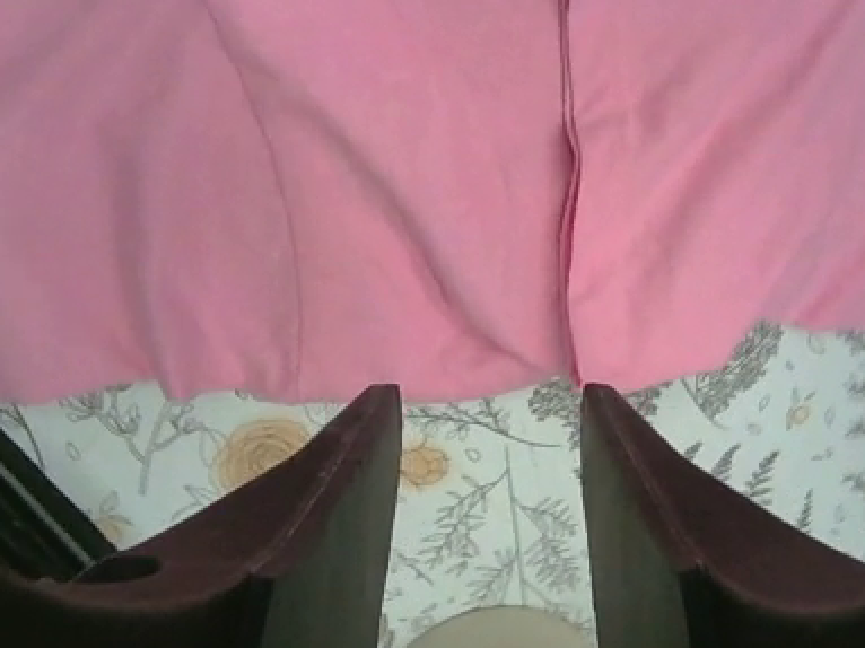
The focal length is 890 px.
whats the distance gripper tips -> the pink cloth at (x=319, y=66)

17.3 centimetres

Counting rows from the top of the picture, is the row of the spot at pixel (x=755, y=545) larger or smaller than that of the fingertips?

larger

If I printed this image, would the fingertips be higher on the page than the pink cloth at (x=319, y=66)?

no

